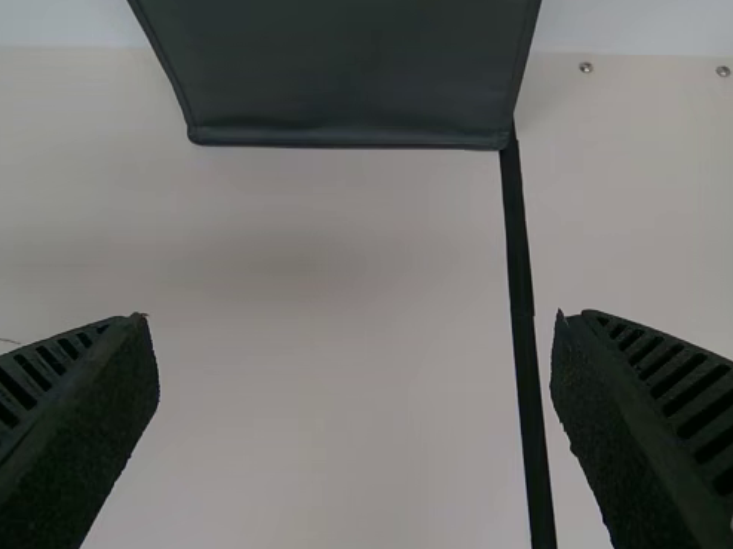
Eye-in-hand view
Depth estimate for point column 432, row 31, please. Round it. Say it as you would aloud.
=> Seventeen inches
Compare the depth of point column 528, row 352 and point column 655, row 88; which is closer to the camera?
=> Point column 528, row 352
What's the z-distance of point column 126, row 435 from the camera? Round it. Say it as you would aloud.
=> Four inches
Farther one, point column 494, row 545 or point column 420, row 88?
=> Point column 420, row 88
